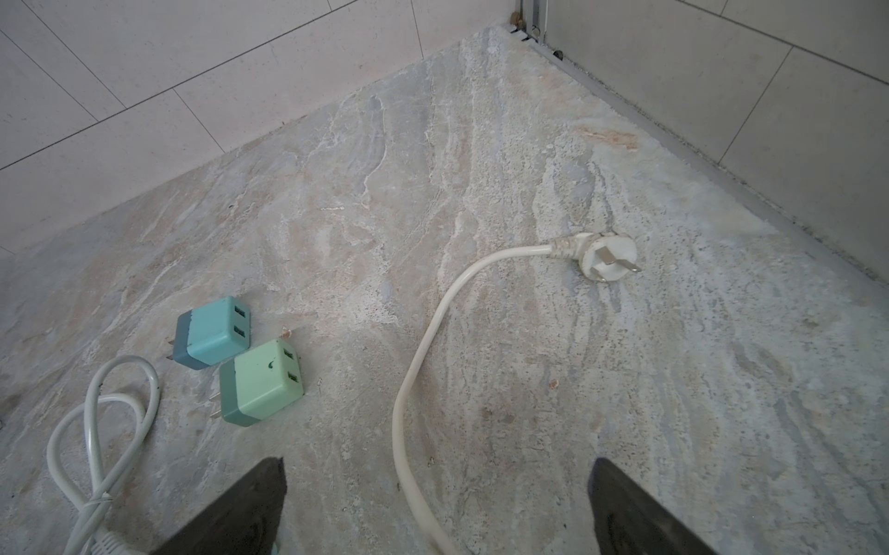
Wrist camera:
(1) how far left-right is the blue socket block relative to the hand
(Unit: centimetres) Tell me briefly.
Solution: Close to 16.0cm left.
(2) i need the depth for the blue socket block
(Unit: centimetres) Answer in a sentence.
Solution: It's 23.7cm away.
